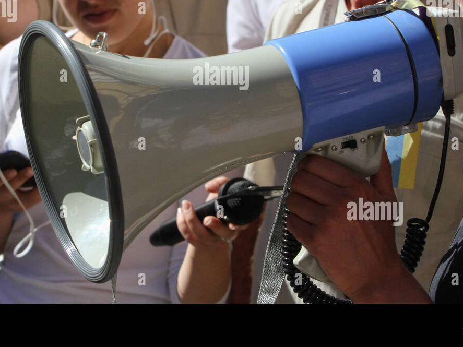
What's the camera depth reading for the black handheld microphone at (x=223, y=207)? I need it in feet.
4.4 feet
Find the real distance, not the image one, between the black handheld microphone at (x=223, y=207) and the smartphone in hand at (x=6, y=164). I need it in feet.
1.1 feet
